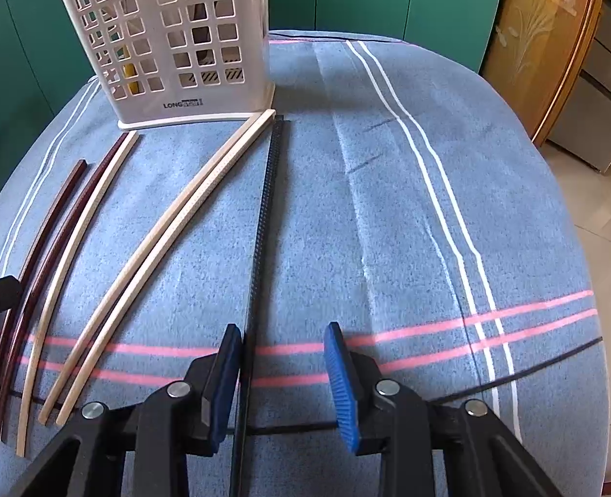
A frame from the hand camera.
Of point [94, 109] and point [365, 146], which is a longer way from the camera? -> Probably point [94, 109].
Tell me how far into the scene point [456, 121] sits, measured from the camera. -> Point [456, 121] sits about 8.5 inches away.
Distance between point [304, 369] and point [365, 146] please -> Straight line: 5.8 inches.
